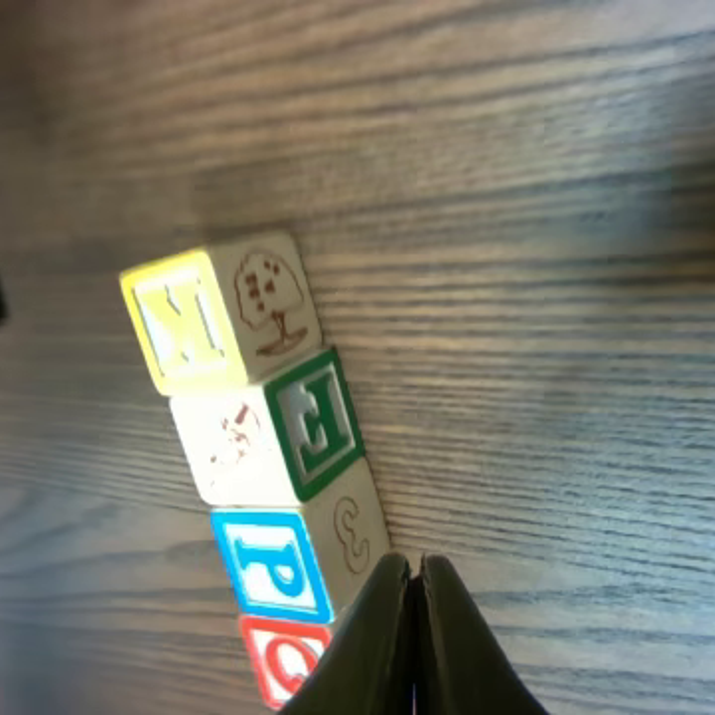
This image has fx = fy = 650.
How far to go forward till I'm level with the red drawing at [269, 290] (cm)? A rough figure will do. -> 7 cm
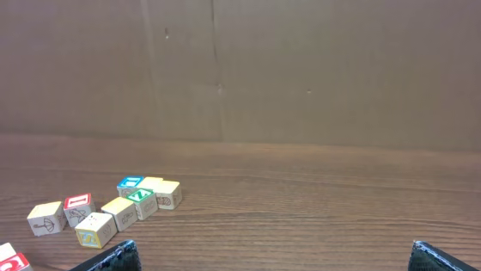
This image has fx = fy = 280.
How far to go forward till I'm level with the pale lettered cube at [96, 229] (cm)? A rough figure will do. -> 19 cm
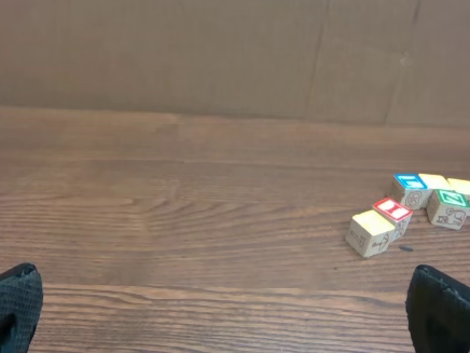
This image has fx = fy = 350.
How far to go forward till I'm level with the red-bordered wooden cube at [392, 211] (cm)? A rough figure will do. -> 22 cm
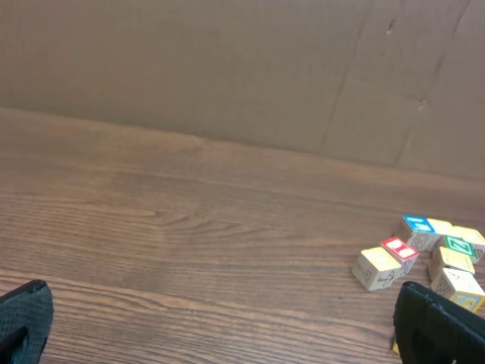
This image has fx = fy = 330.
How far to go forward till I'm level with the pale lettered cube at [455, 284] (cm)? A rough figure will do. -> 17 cm
